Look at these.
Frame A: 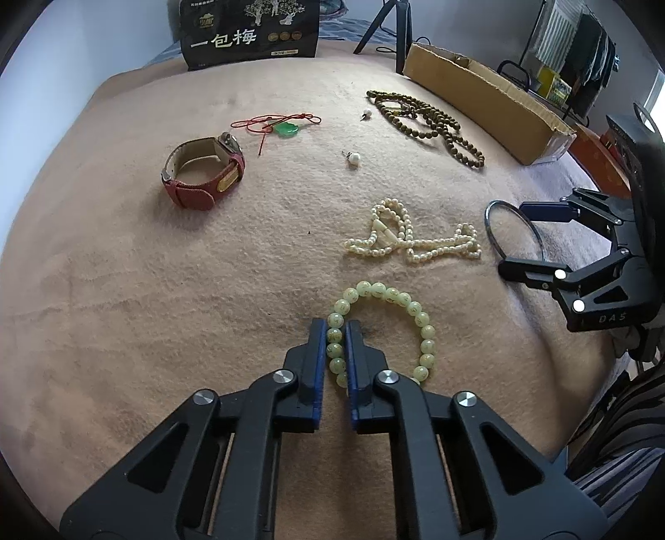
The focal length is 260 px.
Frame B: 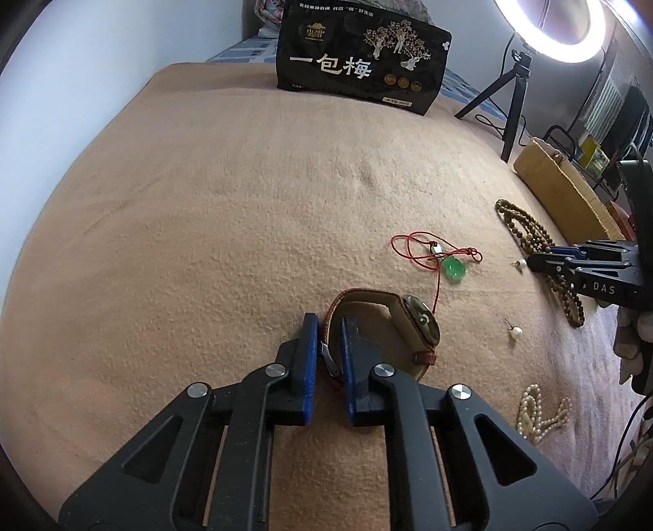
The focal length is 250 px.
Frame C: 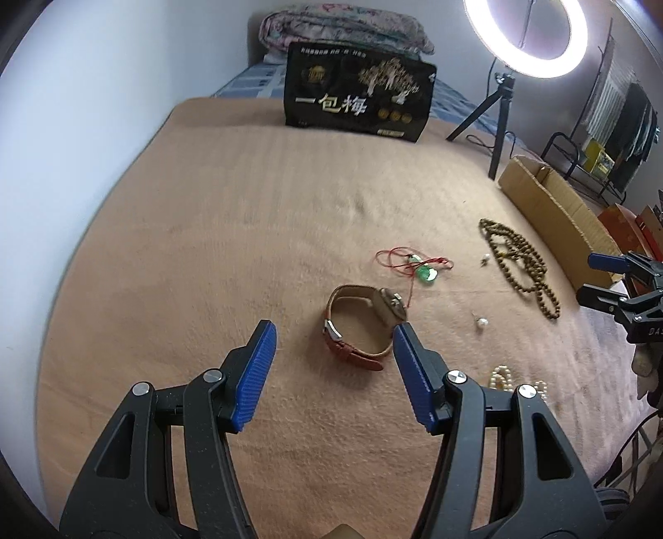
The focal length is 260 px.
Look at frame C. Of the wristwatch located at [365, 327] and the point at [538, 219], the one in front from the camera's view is the wristwatch located at [365, 327].
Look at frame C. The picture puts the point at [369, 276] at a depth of 0.213 meters.
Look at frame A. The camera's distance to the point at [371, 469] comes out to 0.089 meters.
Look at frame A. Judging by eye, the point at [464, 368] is 0.116 meters from the camera.
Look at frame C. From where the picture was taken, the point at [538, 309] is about 0.213 meters away.
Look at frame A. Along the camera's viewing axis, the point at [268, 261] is 0.136 meters out.
